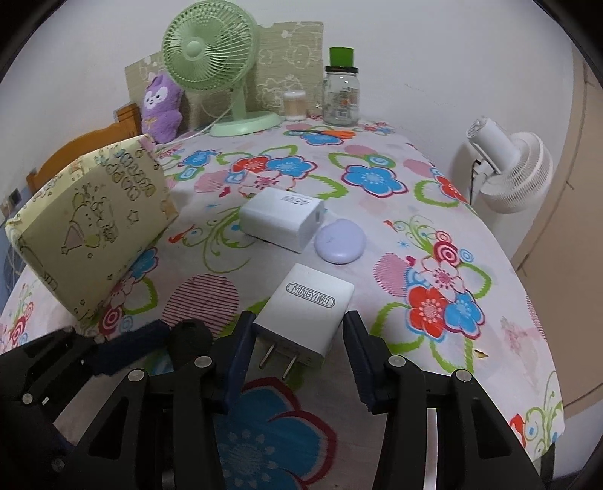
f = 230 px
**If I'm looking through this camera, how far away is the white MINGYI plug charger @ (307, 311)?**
Somewhere near 11.4 cm.

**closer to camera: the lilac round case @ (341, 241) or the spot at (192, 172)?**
The lilac round case @ (341, 241), I think.

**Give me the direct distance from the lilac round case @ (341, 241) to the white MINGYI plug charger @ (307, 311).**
They're about 7.5 cm apart.

